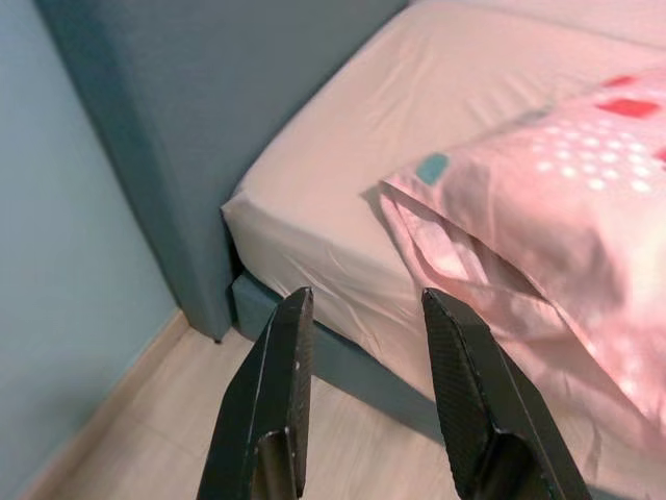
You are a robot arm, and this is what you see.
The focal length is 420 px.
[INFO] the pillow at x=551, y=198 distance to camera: 0.421 m.
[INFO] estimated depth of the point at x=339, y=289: 0.554 m.
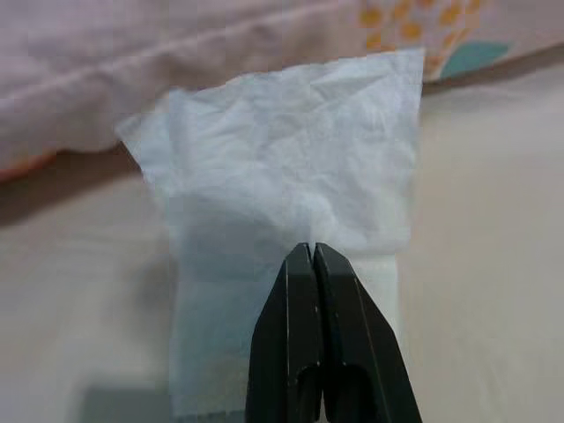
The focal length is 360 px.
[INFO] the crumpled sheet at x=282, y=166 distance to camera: 0.119 m.
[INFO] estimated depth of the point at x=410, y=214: 0.125 m.
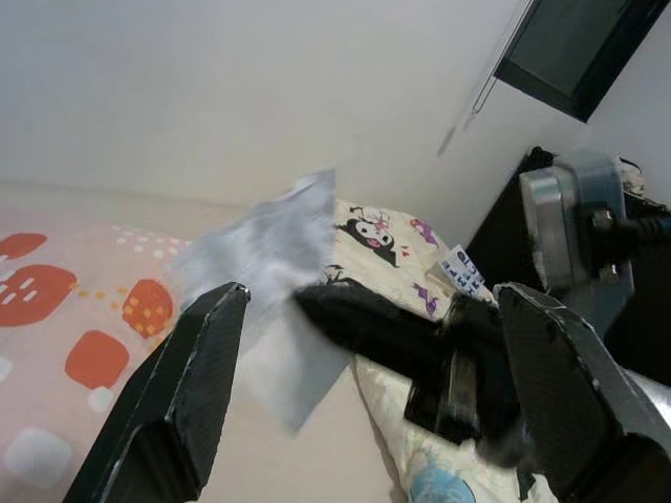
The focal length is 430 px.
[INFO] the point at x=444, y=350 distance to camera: 0.182 m.
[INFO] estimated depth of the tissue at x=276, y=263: 0.190 m.
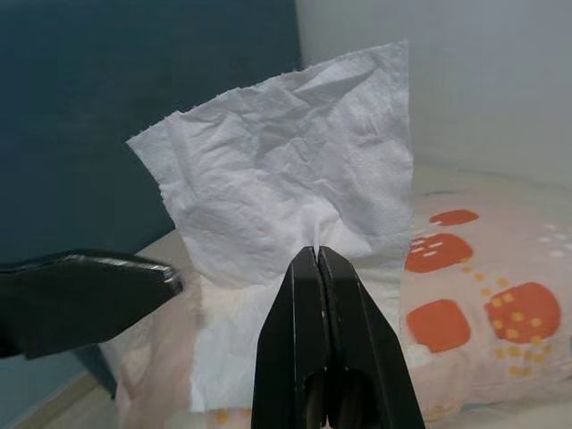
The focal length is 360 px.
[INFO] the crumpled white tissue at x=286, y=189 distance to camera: 0.129 m.
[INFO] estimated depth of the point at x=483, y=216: 0.487 m.
